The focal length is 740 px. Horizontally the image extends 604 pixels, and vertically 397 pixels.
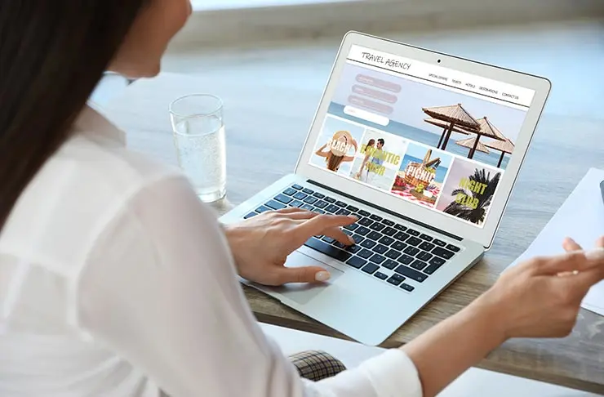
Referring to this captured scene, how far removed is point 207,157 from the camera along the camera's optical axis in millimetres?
1206

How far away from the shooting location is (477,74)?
3.65ft

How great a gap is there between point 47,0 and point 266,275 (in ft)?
1.66

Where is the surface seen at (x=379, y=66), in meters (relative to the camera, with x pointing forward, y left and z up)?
(1.20, -0.13, 0.21)

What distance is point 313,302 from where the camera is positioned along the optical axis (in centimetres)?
96

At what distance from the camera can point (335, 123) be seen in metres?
1.22

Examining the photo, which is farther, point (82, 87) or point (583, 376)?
point (583, 376)

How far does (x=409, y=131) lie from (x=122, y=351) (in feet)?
2.13

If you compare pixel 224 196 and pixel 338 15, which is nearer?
pixel 224 196

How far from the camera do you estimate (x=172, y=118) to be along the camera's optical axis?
1.21 metres

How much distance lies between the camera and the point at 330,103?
1.23 metres

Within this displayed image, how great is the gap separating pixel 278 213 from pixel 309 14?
4.92 ft

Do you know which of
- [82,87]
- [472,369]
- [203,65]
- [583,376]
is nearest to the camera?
[82,87]

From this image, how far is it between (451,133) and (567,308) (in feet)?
1.18

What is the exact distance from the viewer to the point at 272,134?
1.39 m

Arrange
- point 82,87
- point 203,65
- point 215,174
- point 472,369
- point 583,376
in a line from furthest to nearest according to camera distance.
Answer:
1. point 203,65
2. point 472,369
3. point 215,174
4. point 583,376
5. point 82,87

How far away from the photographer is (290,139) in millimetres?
1370

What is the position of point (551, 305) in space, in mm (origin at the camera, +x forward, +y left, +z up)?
(830, -279, -119)

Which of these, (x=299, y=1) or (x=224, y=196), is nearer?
(x=224, y=196)

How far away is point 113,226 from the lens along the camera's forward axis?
23.3 inches

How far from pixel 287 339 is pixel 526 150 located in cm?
91

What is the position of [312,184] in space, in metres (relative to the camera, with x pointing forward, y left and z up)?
(1.23, -0.02, 0.02)

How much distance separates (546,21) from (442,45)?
0.39 metres
